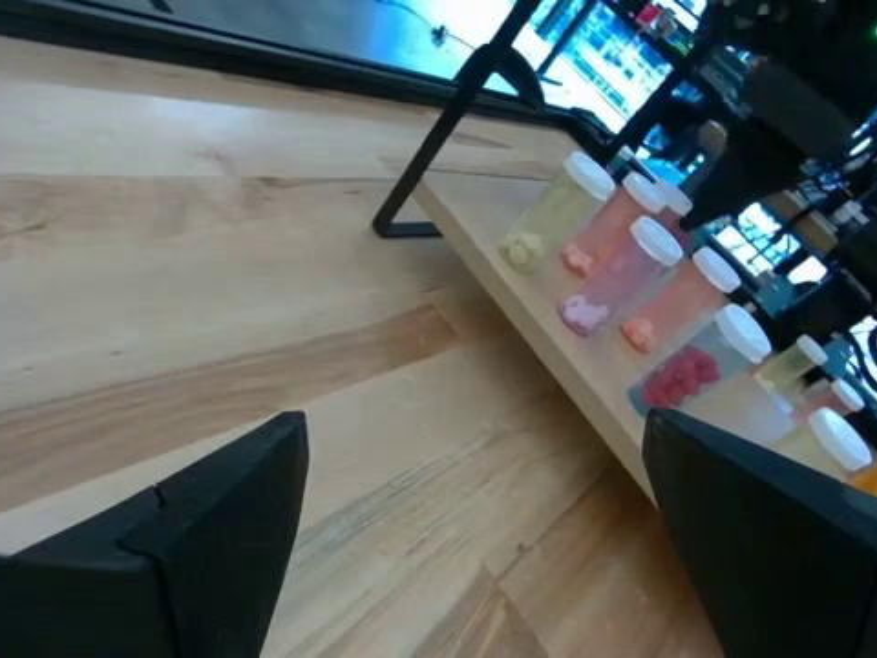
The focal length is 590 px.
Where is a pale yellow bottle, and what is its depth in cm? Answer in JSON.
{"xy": [576, 192], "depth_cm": 28.0}
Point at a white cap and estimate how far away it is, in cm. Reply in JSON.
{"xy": [739, 328], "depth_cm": 25.4}
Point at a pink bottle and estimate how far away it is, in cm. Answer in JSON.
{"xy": [633, 265], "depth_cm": 27.6}
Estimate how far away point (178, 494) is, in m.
0.072
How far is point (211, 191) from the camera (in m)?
0.283
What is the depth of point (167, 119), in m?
0.299
